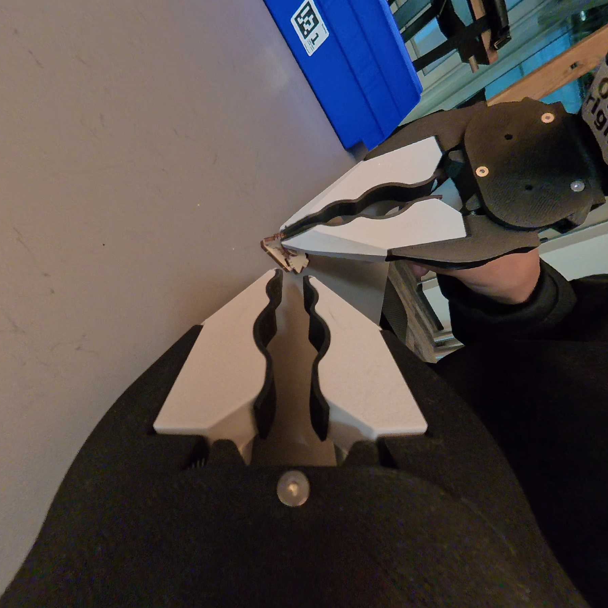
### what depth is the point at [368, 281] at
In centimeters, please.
30.2

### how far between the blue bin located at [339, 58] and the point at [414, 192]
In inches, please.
10.7

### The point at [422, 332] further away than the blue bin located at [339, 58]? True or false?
true

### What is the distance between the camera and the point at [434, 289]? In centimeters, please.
314.8

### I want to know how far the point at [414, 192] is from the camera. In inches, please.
6.3

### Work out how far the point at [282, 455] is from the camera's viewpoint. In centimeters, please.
14.4

